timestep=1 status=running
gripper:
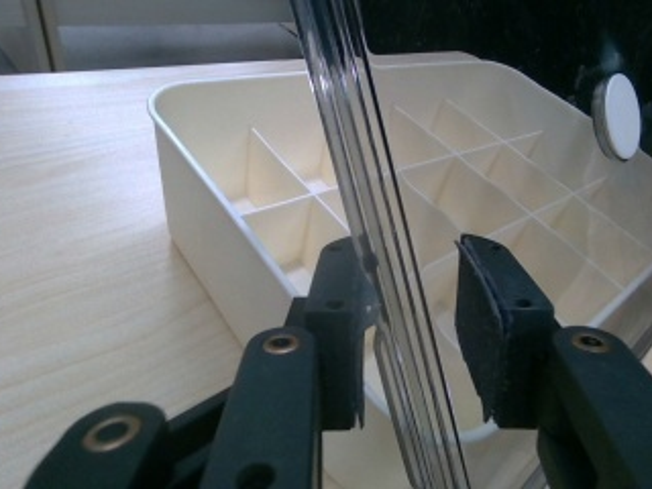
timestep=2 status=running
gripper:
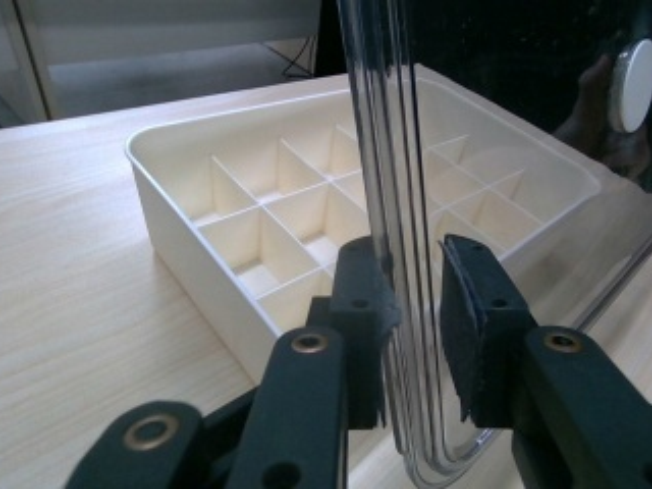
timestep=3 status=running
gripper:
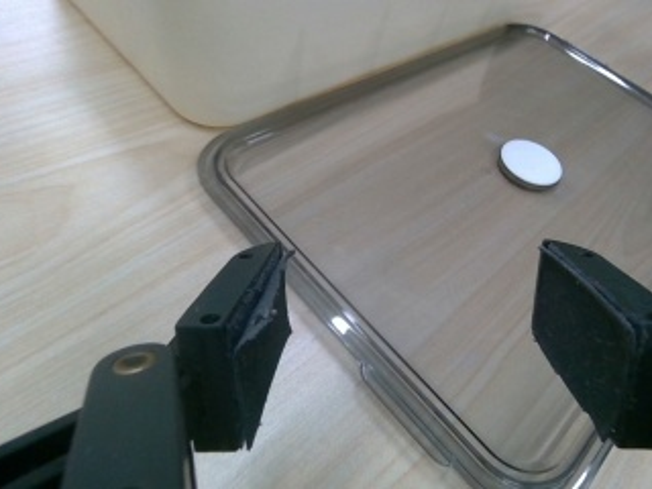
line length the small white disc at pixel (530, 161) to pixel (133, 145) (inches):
8.1
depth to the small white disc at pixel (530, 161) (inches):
9.4
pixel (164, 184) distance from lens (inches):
8.1
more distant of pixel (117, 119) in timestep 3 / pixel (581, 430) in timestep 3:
pixel (117, 119) in timestep 3
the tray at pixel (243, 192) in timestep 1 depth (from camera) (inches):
10.8
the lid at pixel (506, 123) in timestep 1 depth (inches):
6.2
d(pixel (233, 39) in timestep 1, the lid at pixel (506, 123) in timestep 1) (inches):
80.7
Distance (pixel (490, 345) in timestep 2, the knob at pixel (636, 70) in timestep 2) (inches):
7.9
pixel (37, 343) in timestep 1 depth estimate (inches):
7.7
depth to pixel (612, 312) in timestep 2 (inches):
13.2
